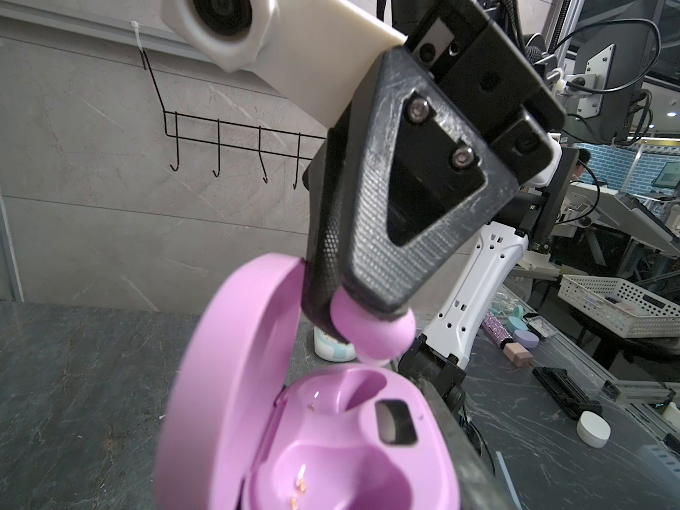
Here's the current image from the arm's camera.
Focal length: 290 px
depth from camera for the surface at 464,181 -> The surface at 464,181 sits about 9.5 centimetres away.
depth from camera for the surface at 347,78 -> The surface at 347,78 sits about 11.5 centimetres away.
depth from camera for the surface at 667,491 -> The surface at 667,491 sits about 42.3 centimetres away.
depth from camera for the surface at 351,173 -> The surface at 351,173 sits about 7.3 centimetres away.
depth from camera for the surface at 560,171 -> The surface at 560,171 sits about 34.5 centimetres away.
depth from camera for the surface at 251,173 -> The surface at 251,173 sits about 58.9 centimetres away.
